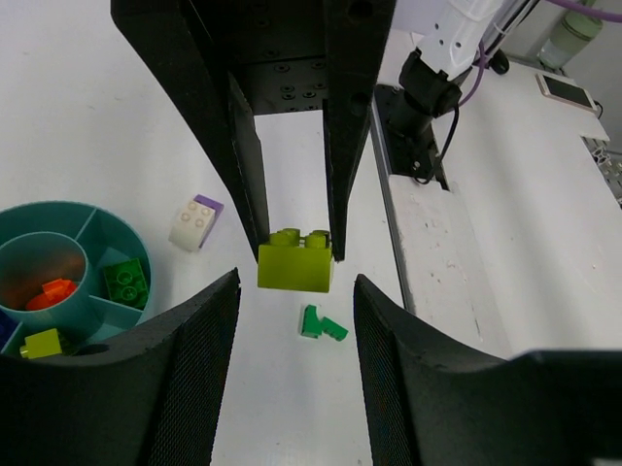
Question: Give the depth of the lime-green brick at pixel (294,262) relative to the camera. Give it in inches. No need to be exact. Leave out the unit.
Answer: 6

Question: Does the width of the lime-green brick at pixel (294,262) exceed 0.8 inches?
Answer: Yes.

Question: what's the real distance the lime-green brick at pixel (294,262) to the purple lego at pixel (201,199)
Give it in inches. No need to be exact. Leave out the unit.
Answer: 12

